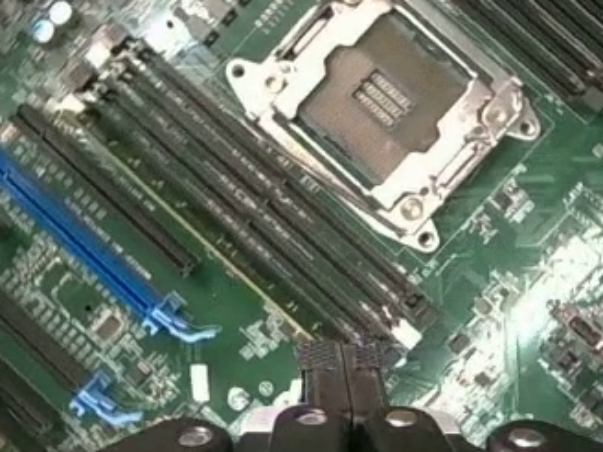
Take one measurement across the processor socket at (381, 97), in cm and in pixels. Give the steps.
Real span ~ 8.5 cm
Edges: (296, 24), (468, 173)
Span in the image = sqrt((468 - 296)**2 + (173 - 24)**2) = 228 px
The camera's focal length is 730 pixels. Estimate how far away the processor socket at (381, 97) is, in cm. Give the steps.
Depth = focal length * real span / span in the image = 730 * 8.5 / 228 = 27.2 cm
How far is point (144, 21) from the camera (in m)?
0.280
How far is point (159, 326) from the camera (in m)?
0.263
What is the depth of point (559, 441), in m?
0.098
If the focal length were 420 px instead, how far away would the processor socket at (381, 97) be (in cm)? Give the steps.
Depth = focal length * real span / span in the image = 420 * 8.5 / 228 = 15.7 cm
